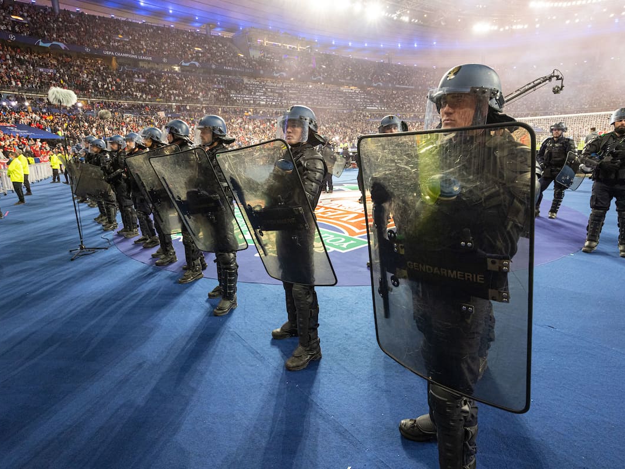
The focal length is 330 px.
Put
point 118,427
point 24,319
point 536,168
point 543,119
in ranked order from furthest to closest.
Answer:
point 543,119
point 24,319
point 118,427
point 536,168

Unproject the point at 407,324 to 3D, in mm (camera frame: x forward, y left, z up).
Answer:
(1264, -369, -348)

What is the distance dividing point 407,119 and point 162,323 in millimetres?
46604

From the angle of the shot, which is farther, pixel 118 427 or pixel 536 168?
pixel 118 427

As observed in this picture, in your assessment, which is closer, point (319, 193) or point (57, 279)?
point (319, 193)

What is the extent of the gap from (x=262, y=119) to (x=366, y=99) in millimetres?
17212

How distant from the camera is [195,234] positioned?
3.38 meters

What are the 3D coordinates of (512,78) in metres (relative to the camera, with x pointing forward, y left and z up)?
(43.11, -26.77, 20.89)

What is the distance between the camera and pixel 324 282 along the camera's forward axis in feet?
7.15

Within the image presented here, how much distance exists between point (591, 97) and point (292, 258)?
47.3m

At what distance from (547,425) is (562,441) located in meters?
0.11

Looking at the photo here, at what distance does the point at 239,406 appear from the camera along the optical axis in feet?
7.24

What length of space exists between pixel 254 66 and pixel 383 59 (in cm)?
2502

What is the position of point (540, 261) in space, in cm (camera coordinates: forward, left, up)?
(439, -312, -36)

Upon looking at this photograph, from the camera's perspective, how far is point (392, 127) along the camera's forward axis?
5.05m

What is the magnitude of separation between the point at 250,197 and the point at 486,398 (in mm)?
1632

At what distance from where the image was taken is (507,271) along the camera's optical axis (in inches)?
36.3

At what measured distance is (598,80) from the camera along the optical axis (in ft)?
116

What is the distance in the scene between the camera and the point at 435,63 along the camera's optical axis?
52.0m

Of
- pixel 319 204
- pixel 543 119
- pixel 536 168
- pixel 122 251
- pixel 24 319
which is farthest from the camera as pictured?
pixel 543 119

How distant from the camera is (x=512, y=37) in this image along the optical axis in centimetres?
4011

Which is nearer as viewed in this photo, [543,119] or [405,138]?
[405,138]

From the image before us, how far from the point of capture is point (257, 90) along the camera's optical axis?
123 feet
